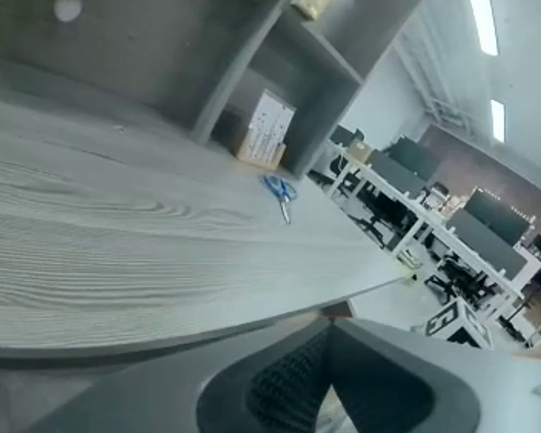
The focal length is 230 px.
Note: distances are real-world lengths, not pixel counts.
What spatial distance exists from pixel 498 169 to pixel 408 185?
122.48 inches

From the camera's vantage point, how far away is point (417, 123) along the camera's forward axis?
13.842 ft

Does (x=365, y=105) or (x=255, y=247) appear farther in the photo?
(x=365, y=105)

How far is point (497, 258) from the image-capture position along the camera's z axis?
140.3 centimetres

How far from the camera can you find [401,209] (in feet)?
8.171

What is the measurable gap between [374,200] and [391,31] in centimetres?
262.1

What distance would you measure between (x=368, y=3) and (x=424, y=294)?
2823 mm

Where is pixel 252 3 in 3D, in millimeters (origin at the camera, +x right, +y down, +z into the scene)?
(-57, -416, 368)

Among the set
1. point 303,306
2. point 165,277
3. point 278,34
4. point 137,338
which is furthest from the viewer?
point 278,34

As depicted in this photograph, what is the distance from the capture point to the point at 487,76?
1910mm

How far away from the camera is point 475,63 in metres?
1.952

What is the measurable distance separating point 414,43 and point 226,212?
162.85 inches

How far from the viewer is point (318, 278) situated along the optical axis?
0.252 m

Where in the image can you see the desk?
(65,238)

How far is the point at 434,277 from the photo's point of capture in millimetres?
2581

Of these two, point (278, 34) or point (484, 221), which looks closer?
point (278, 34)

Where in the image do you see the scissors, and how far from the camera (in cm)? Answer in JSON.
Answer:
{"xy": [280, 192], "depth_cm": 40.3}

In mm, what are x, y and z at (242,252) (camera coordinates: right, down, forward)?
(-28, 35, 227)

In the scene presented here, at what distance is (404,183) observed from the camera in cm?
221.5
